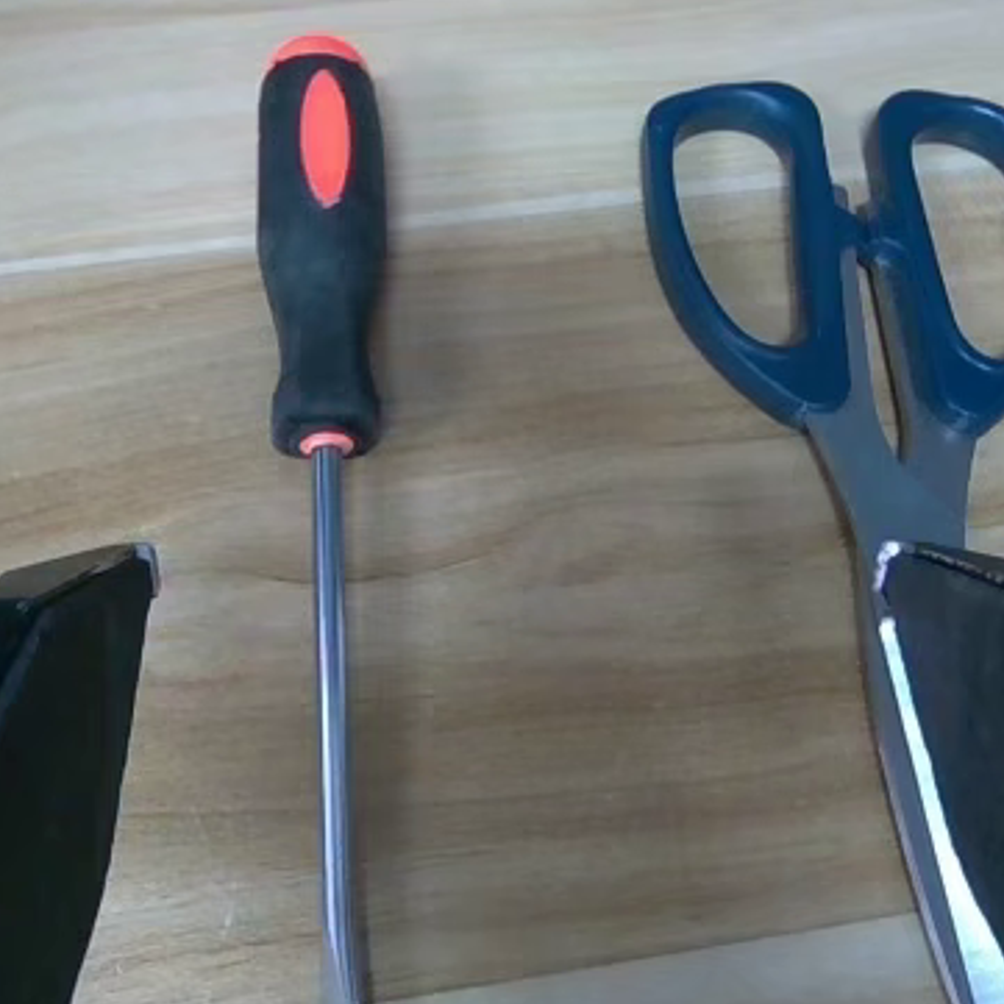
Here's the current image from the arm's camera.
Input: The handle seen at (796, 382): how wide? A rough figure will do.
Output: 4 cm
